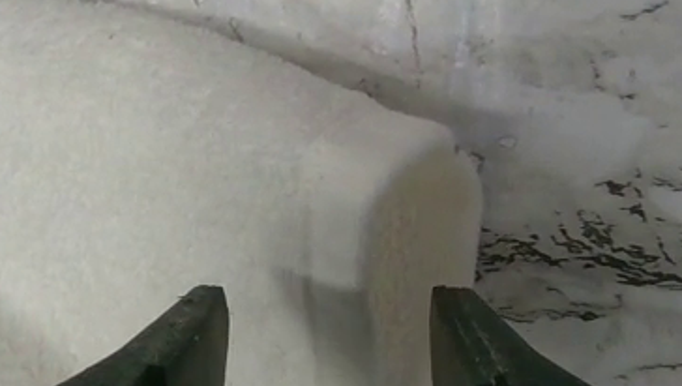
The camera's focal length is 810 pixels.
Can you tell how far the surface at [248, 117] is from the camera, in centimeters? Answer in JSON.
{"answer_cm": 16.0}
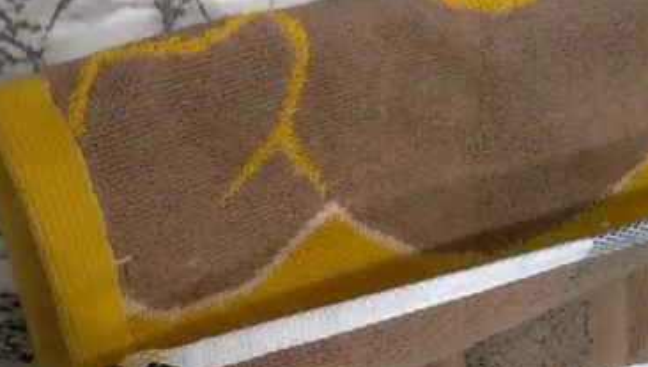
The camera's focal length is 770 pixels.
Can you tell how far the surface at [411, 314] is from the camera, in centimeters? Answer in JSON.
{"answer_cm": 18.1}
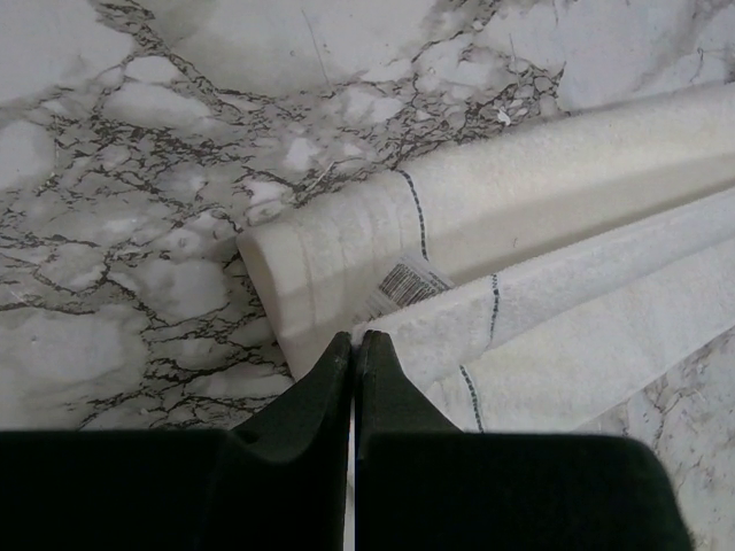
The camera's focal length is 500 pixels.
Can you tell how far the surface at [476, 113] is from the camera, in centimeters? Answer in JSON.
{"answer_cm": 24.6}
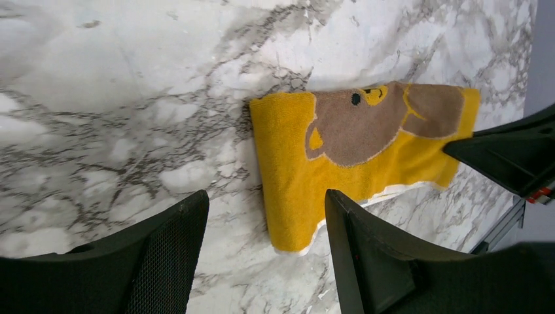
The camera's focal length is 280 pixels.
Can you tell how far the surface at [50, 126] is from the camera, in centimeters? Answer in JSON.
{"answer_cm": 15.5}
